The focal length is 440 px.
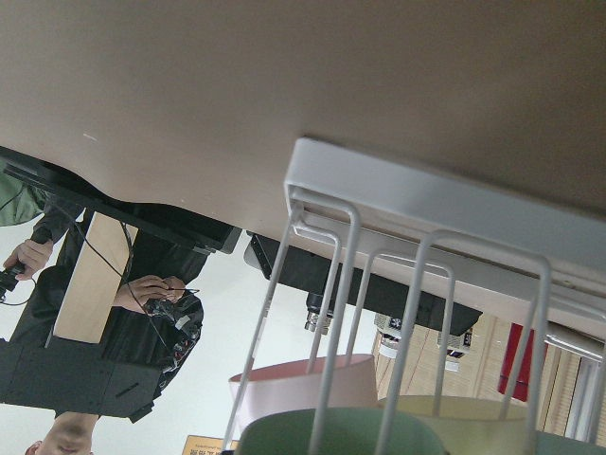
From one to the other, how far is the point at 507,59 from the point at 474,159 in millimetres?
45

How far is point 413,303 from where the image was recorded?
0.499ft

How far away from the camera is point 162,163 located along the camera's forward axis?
0.767ft

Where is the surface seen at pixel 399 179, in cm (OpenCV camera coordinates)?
(2.7, -1.4, 12.4)

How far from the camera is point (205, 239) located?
0.513 m

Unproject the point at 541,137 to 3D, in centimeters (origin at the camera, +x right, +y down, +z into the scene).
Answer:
(4.7, -1.8, 8.7)

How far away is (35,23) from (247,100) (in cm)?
5.2

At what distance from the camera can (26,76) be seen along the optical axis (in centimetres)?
14.9

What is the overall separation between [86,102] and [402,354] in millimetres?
144

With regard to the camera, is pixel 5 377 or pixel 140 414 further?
pixel 140 414

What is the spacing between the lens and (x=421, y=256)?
151mm

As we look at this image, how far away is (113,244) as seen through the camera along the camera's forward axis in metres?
0.977

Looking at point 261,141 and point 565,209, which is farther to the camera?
point 261,141

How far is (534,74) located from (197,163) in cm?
16.6

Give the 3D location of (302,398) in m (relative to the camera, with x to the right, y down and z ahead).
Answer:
(0.000, 0.075, 0.197)

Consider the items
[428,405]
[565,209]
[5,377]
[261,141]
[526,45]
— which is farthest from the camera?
[5,377]

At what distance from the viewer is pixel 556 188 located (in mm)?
111

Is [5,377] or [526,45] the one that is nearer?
[526,45]

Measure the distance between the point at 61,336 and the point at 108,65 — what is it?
3.220 feet

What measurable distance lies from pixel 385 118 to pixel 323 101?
0.048 ft

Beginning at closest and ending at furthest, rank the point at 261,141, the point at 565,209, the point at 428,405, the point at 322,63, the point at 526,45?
the point at 526,45, the point at 322,63, the point at 565,209, the point at 261,141, the point at 428,405

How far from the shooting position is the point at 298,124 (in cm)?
11.9

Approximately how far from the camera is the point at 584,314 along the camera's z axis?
0.237m
